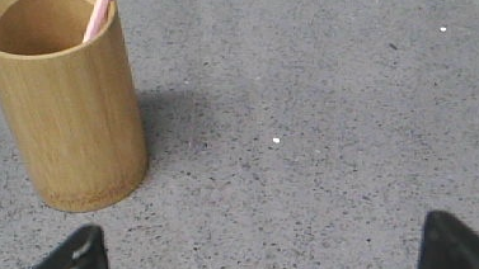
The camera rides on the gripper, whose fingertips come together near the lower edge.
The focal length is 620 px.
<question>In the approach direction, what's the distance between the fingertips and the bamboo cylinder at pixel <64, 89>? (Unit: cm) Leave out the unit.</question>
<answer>22.0</answer>
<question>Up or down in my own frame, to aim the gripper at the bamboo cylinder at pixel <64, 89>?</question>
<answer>down</answer>
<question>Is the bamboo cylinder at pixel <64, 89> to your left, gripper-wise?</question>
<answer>yes</answer>
